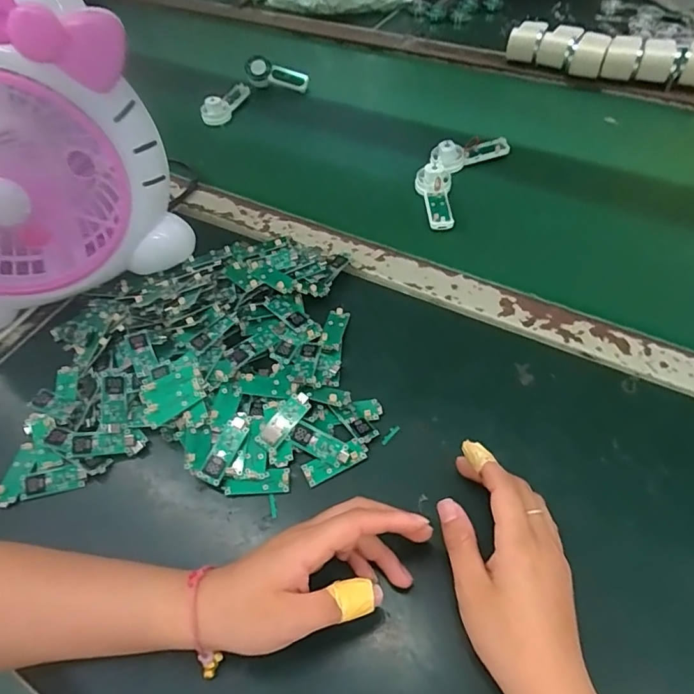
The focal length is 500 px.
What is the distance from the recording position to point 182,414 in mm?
399

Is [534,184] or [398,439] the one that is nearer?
[398,439]

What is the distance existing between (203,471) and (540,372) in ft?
0.928

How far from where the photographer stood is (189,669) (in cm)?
31.4

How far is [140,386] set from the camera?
1.357 feet

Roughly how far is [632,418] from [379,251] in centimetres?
27.7

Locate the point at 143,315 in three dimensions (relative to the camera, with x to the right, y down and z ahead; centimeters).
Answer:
(-18.6, -2.9, 45.7)

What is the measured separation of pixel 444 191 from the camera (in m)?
0.561

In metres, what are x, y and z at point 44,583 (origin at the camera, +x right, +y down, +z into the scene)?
(-0.182, 0.142, 0.302)

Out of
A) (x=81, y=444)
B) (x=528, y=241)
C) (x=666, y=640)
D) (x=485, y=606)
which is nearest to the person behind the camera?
(x=485, y=606)

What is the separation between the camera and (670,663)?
0.304 metres

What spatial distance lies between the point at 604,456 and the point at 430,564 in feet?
0.507

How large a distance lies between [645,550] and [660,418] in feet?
0.334

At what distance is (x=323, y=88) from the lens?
89.4 cm

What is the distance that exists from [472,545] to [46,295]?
43.1 centimetres

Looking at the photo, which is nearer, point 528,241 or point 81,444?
point 81,444

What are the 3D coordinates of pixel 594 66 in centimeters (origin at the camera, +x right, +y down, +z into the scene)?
(33.6, -38.2, 68.2)

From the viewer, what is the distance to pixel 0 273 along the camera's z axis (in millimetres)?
495

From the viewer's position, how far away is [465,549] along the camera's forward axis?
11.72 inches

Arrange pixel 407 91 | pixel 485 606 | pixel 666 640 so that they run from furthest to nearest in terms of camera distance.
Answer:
1. pixel 407 91
2. pixel 666 640
3. pixel 485 606

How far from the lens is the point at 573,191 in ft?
1.913

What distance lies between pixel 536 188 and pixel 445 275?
0.197 metres
